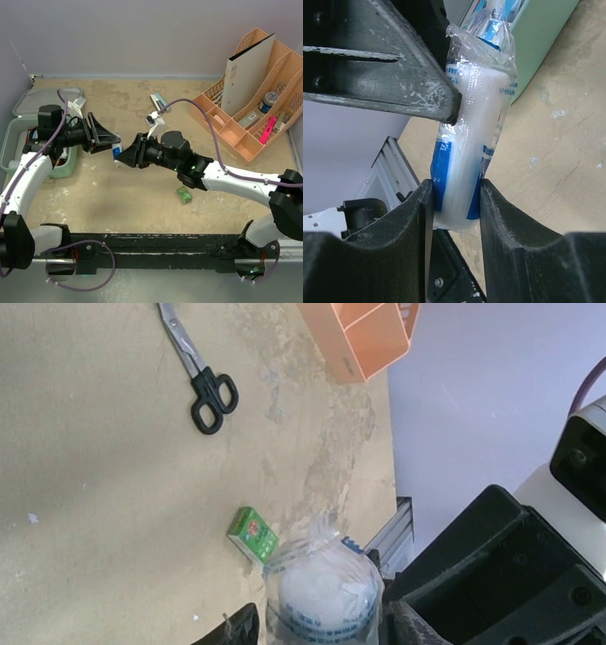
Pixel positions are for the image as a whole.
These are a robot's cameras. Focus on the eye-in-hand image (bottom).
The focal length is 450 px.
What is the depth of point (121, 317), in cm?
31.3
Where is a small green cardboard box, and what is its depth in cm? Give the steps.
Location: (252, 534)
Edge pixels: (239, 547), (265, 523)
Size in the image = √((265 - 239)² + (547 - 523)²) = 35 px
True size ≈ 3.7 cm
Distance = focal length · true size / size in the image = 450 · 3.7 / 35 = 47.6 cm
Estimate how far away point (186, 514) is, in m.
0.383
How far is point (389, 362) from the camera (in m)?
0.594
